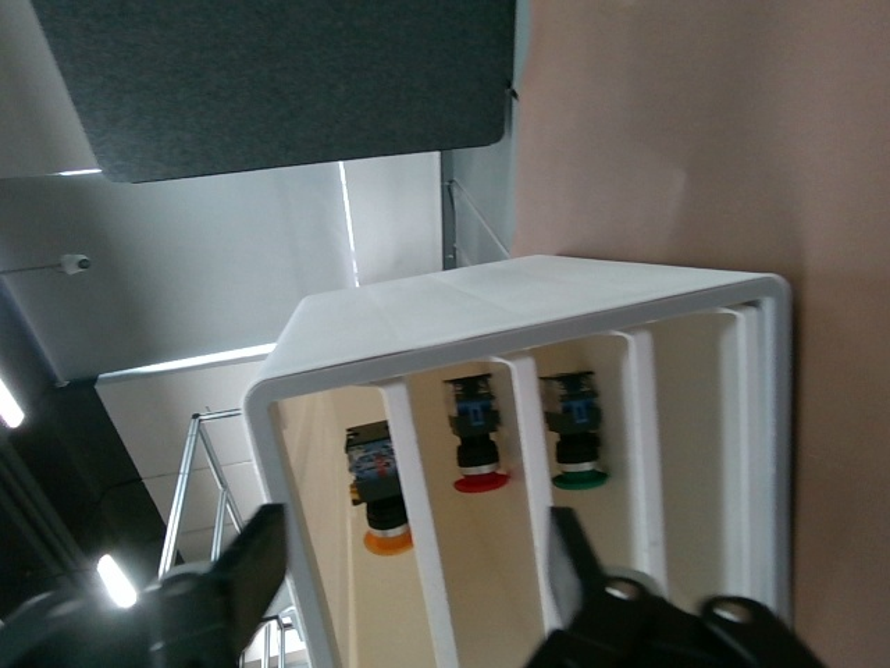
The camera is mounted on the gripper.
Fingertips to the button seen at (381,503), what's the distance? Reply in plain English.
Answer: My estimate: 17.4 cm.
